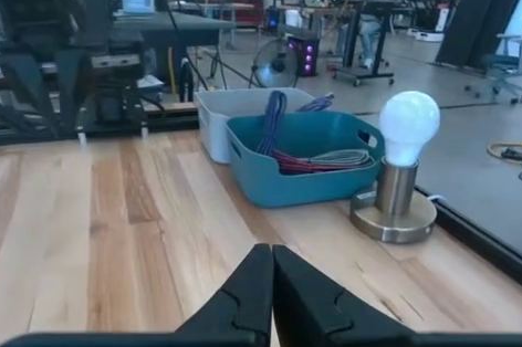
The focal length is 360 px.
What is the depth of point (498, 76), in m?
4.337
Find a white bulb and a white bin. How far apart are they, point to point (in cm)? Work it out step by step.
White bulb: pixel (409, 117), depth ≈ 35.4 cm
White bin: pixel (222, 105), depth ≈ 63.8 cm
Offset in the image plane ≈ 21.3 cm
Depth offset = 63.8 − 35.4 = 28.4 cm
Total distance = √(offset in the image plane² + depth offset²) = √(21.3² + 28.4²) = 35.5 cm
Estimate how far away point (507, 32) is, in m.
4.127
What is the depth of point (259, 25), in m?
4.881
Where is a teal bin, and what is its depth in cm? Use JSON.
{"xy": [316, 133], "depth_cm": 55.7}
